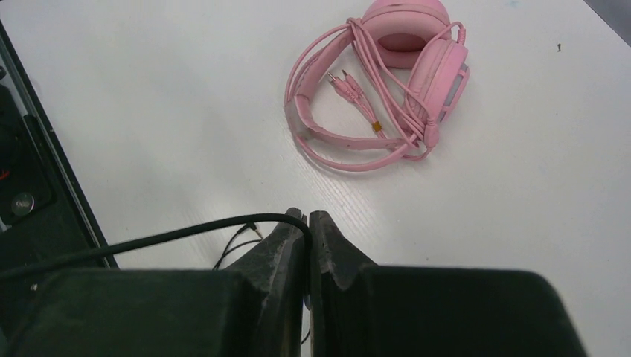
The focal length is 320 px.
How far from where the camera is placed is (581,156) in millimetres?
385

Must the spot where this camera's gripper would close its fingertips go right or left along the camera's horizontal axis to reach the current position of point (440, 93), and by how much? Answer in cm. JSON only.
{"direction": "right", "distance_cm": 12.7}

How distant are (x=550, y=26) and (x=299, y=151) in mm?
371

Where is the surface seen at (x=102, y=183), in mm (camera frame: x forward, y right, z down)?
(418, -277, 8)

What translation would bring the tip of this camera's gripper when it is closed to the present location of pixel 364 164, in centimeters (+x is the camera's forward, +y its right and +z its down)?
(21.8, 6.1, -3.2)

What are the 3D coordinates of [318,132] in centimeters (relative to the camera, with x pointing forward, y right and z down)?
(36.4, 0.7, -5.0)

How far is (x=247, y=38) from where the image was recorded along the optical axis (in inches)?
17.55

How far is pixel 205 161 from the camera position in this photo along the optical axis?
1.360 ft

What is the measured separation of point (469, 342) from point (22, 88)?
24.35 inches

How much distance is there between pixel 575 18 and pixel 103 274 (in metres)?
0.578

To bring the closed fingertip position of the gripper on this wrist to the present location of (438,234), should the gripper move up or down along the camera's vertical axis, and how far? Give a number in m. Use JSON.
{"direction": "down", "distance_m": 0.050}

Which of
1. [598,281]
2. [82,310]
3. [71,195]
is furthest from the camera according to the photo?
[71,195]

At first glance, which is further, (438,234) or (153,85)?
(153,85)

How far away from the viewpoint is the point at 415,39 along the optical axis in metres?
0.356

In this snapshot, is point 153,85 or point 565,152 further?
point 153,85

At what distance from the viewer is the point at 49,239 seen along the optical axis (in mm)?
403

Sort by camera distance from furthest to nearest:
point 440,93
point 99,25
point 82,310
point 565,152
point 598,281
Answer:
point 99,25, point 565,152, point 598,281, point 440,93, point 82,310

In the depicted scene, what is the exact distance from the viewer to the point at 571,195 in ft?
1.235

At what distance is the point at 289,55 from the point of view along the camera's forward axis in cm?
43.6

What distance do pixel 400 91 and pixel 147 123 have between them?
0.331 meters

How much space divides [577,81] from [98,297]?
0.532 metres

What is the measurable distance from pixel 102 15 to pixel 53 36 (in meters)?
0.078

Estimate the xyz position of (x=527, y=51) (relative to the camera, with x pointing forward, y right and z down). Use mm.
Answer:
(415, 281, -164)

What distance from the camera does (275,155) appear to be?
0.410 meters

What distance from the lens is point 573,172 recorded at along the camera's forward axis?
0.382 m

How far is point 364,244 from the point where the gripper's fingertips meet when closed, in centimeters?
24.8

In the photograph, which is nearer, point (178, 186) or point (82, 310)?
point (82, 310)
